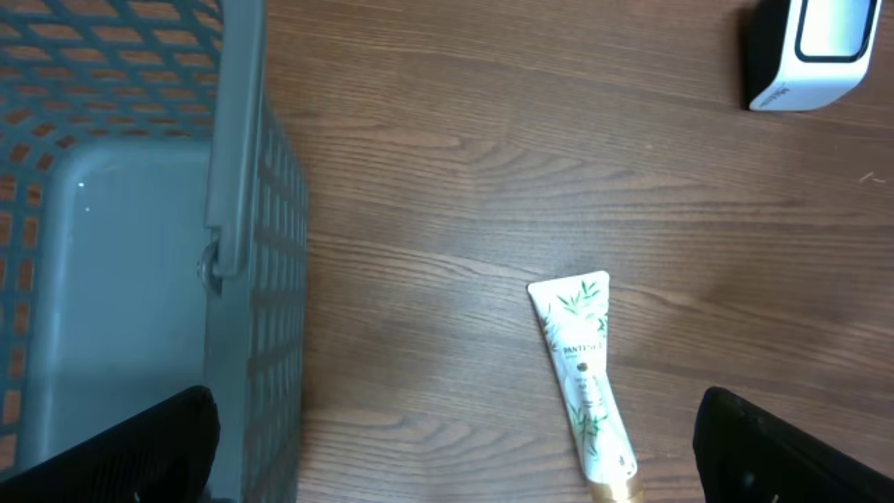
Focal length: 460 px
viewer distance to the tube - 43.6 cm
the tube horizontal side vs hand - Right
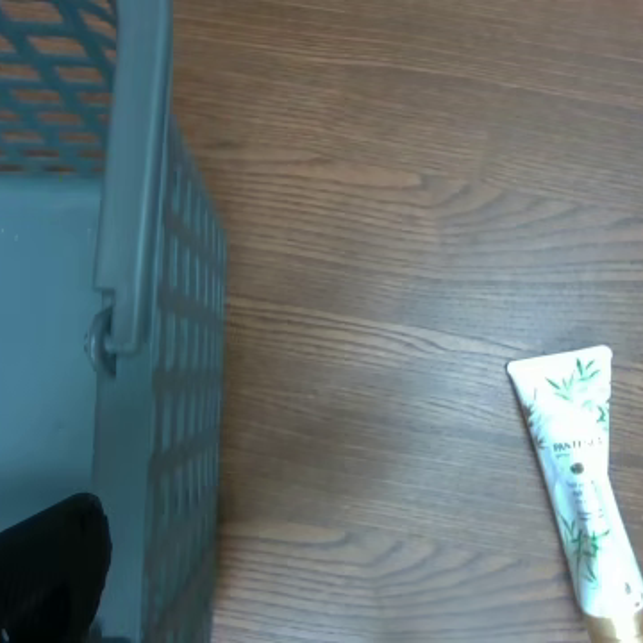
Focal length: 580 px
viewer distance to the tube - 43.4 cm
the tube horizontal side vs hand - Right
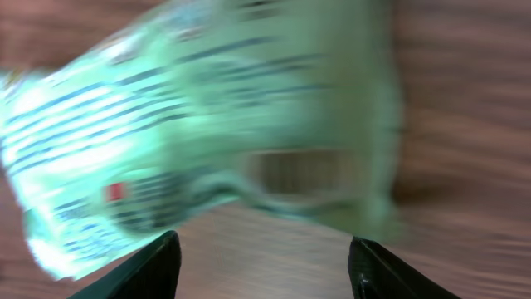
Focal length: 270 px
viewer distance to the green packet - 8.4 cm
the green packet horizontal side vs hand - Left
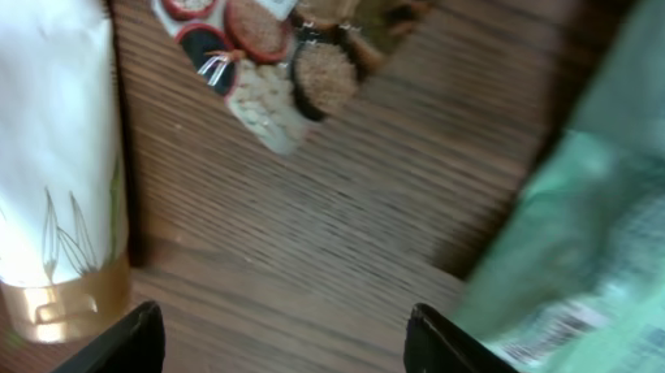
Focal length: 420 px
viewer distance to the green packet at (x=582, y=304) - 10.2 cm
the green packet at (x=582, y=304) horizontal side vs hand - Right
